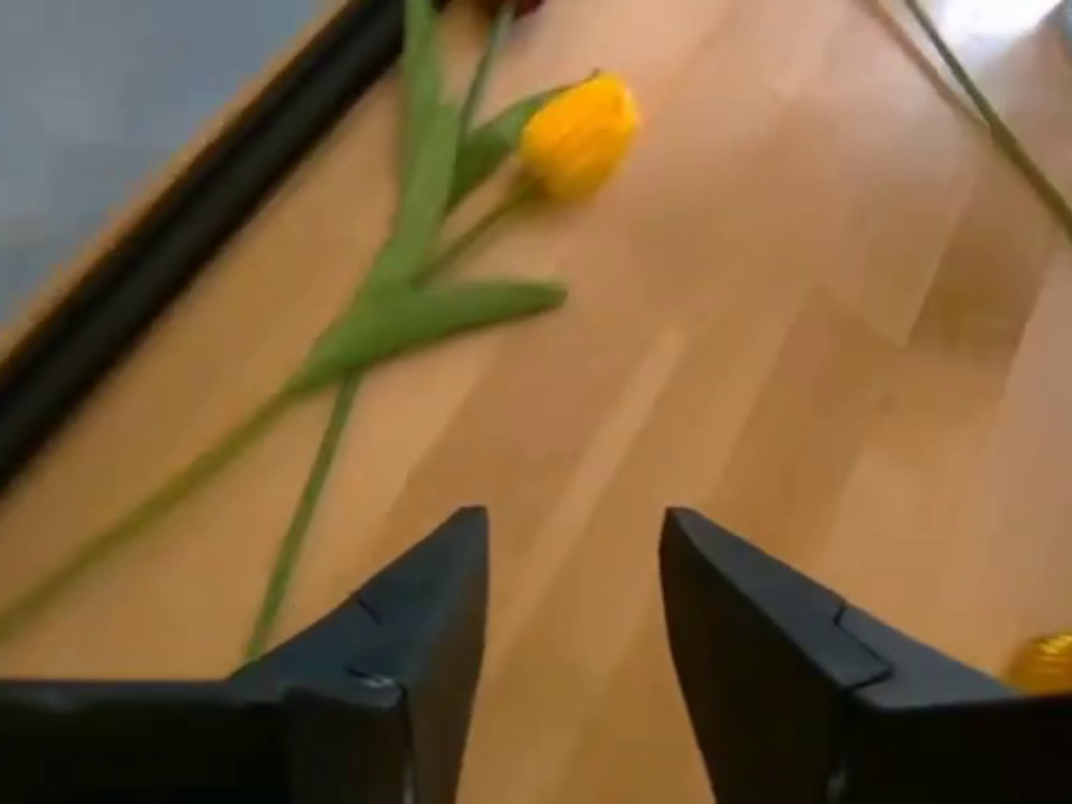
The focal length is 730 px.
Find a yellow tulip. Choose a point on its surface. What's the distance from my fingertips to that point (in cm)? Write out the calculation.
Where the fingertips would meet: at (582, 535), depth ≈ 11.0 cm
Yellow tulip: at (579, 132), depth ≈ 25.9 cm
Ahead = object depth - fingertip depth = 25.9 - 11.0 = 14.9 cm
Right of the fingertips ≈ 1.3 cm
Down from the fingertips ≈ -11.8 cm
Total distance = √(ahead² + right² + down²) = √(14.9² + 1.3² + (-11.8)²) = 19.1 cm
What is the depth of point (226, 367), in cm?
23.6
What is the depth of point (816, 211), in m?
0.308
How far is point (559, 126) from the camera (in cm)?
25.7
